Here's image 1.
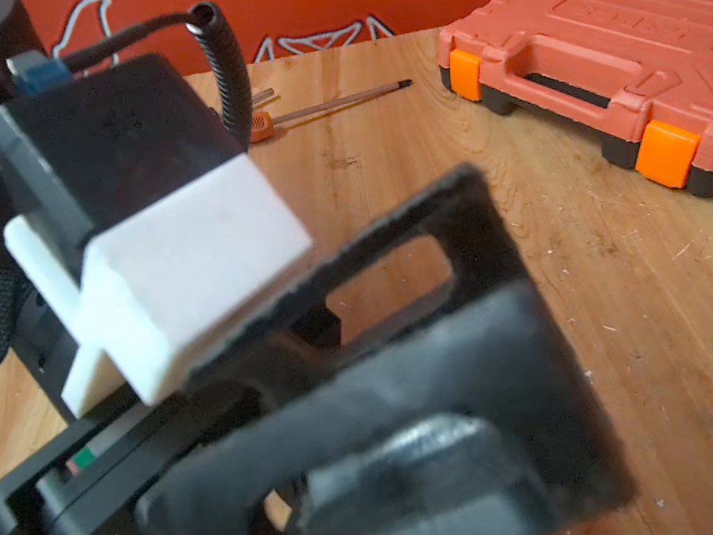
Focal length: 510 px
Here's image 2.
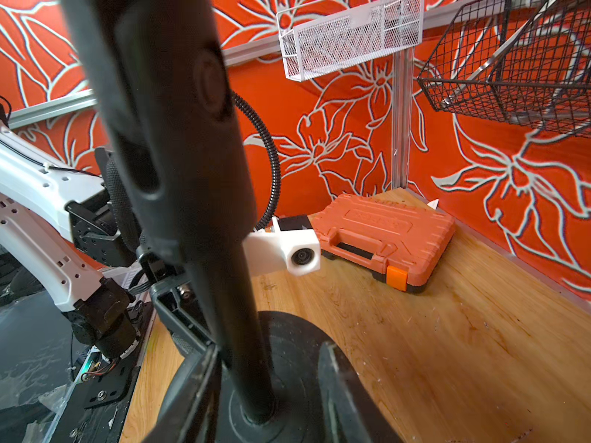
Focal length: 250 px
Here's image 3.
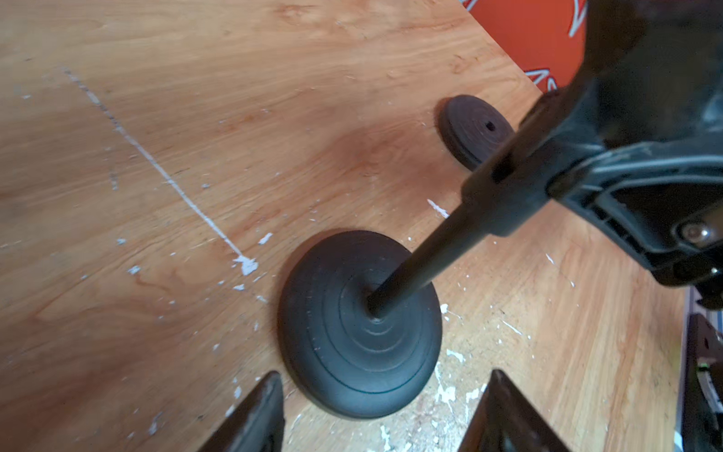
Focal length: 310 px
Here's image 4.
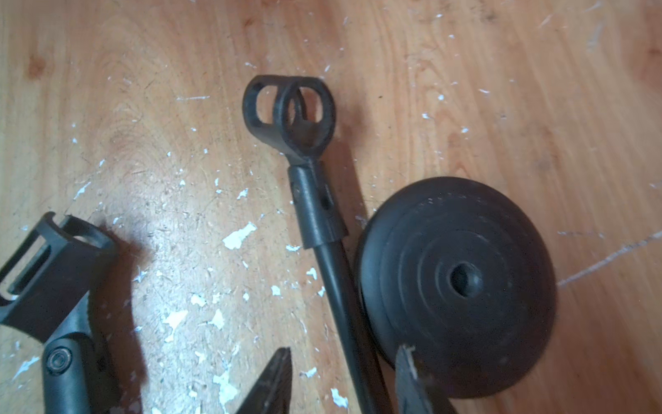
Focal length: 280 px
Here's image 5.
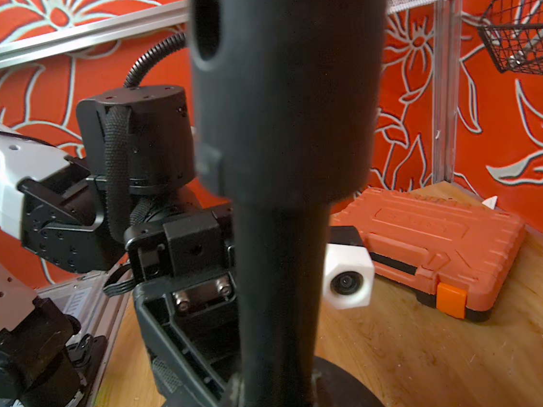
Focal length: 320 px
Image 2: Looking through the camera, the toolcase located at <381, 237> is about 53cm away.
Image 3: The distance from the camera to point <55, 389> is 15cm.
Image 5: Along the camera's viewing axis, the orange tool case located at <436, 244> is 47cm out.
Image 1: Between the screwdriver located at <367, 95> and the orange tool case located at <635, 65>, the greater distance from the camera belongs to the screwdriver.
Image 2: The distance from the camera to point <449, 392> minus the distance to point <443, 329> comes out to -7cm.
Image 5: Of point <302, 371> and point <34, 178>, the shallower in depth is point <302, 371>.
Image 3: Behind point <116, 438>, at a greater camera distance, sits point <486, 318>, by 10cm.
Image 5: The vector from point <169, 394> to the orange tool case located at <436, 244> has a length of 43cm.
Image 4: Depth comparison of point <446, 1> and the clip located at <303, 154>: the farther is point <446, 1>.
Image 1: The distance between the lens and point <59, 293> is 10cm.
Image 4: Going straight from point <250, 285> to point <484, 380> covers 14cm.
